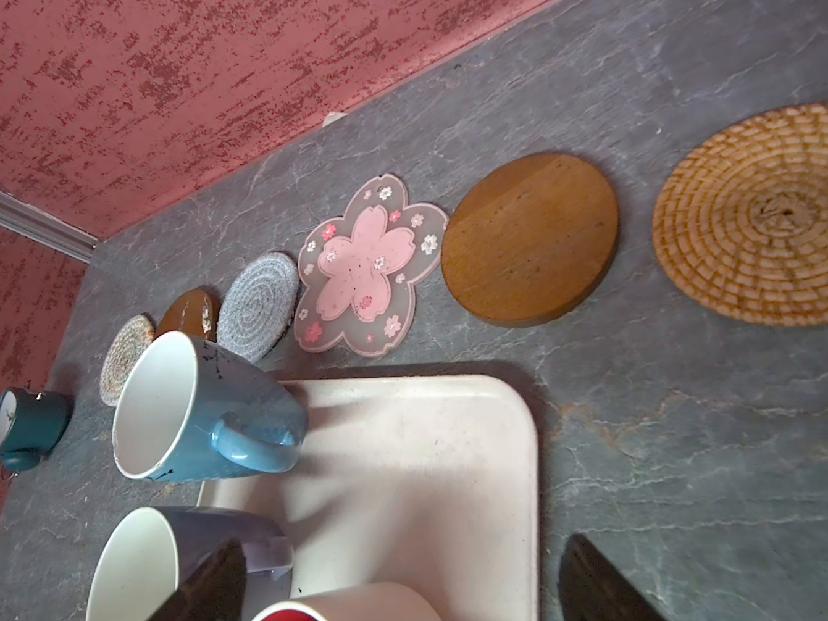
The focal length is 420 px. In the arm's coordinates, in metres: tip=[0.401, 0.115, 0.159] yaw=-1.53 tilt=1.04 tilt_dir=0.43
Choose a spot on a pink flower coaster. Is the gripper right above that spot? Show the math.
Pink flower coaster: pixel (368, 253)
Going straight down, the gripper lands at: (561, 560)
Offset right in the image: about -0.116 m
Offset up in the image: about 0.207 m
Image right, in the arm's axes = (cos(yaw), sin(yaw)) = (cos(-1.53), sin(-1.53)) = (0.041, -0.999)
Image up, in the arm's axes = (-sin(yaw), cos(yaw)) = (0.999, 0.041)
Move = offset right * image right + offset up * image up = -0.116 * (0.041, -0.999) + 0.207 * (0.999, 0.041) = (0.202, 0.124) m
Target = tip + move = (0.401, 0.115) + (0.202, 0.124) = (0.603, 0.239) m
Distance to move = sqrt(0.202^2 + 0.124^2) = 0.237 m
Lined up (within 0.02 m)? 0.237 >= 0.02, so no
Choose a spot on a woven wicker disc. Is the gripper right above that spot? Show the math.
Woven wicker disc: pixel (813, 215)
Going straight down, the gripper lands at: (561, 560)
Offset right in the image: about 0.136 m
Offset up in the image: about 0.133 m
Image right, in the arm's axes = (cos(yaw), sin(yaw)) = (cos(-1.53), sin(-1.53)) = (0.041, -0.999)
Image up, in the arm's axes = (-sin(yaw), cos(yaw)) = (0.999, 0.041)
Move = offset right * image right + offset up * image up = 0.136 * (0.041, -0.999) + 0.133 * (0.999, 0.041) = (0.138, -0.130) m
Target = tip + move = (0.401, 0.115) + (0.138, -0.130) = (0.539, -0.015) m
Distance to move = sqrt(0.138^2 + (-0.130)^2) = 0.190 m
Lined up (within 0.02 m)? 0.190 >= 0.02, so no
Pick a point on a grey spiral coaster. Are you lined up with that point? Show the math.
Grey spiral coaster: pixel (262, 297)
Going straight down, the gripper lands at: (561, 560)
Offset right in the image: about -0.236 m
Offset up in the image: about 0.203 m
Image right, in the arm's axes = (cos(yaw), sin(yaw)) = (cos(-1.53), sin(-1.53)) = (0.041, -0.999)
Image up, in the arm's axes = (-sin(yaw), cos(yaw)) = (0.999, 0.041)
Move = offset right * image right + offset up * image up = -0.236 * (0.041, -0.999) + 0.203 * (0.999, 0.041) = (0.193, 0.244) m
Target = tip + move = (0.401, 0.115) + (0.193, 0.244) = (0.594, 0.359) m
Distance to move = sqrt(0.193^2 + 0.244^2) = 0.311 m
Lined up (within 0.02 m)? 0.311 >= 0.02, so no
